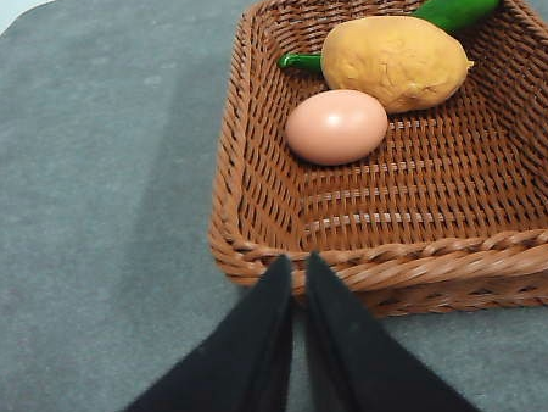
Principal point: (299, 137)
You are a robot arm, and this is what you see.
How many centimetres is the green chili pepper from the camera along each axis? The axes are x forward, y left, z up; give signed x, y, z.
(38.1, -11.0, 9.3)

